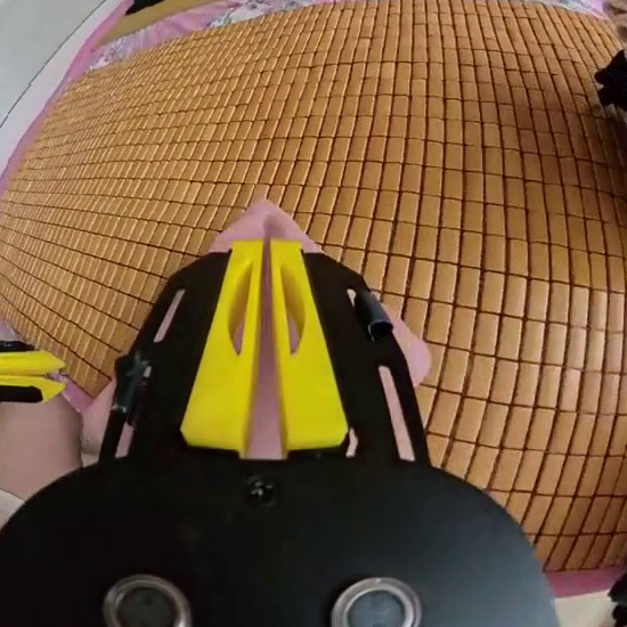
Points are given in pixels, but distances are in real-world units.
[INFO] the spot at pixel 291,31 / the spot at pixel 473,422 distance: 65 centimeters
[INFO] which nearer the spot at pixel 473,422 or the spot at pixel 288,92: the spot at pixel 473,422
[INFO] farther of the spot at pixel 510,336 and the spot at pixel 291,31: the spot at pixel 291,31
[INFO] the spot at pixel 530,357 z distance from camera: 25 centimeters
[INFO] the spot at pixel 552,231 depth (from camera): 26 centimeters
[INFO] the spot at pixel 359,71 camera depth: 37 centimeters
